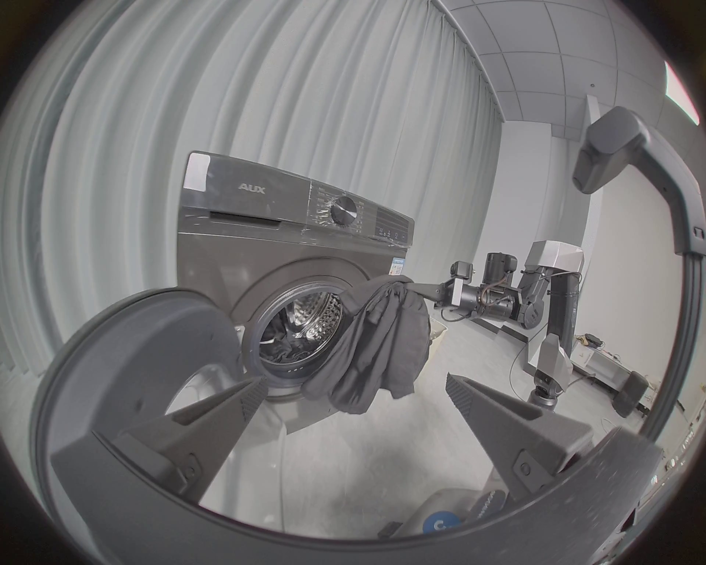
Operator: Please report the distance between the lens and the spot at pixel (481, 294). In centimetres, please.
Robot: 30.1 centimetres.
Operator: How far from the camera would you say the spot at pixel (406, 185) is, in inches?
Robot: 42.1 inches.
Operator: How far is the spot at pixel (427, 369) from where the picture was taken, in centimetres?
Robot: 117.5 centimetres.
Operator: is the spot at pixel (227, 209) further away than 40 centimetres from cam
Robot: No.
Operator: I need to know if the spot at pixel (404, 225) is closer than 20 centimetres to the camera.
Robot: No.
